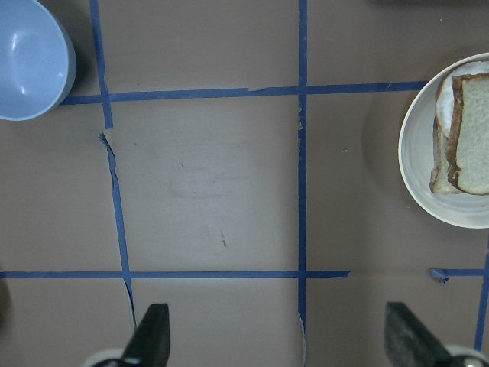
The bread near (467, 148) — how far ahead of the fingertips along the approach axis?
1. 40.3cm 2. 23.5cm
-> 2
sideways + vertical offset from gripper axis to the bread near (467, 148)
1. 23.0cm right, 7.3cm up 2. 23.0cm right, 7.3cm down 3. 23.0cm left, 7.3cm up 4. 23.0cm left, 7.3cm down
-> 1
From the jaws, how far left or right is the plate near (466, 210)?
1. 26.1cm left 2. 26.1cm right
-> 2
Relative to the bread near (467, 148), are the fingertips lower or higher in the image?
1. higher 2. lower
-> 2
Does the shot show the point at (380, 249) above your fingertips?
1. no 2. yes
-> 2
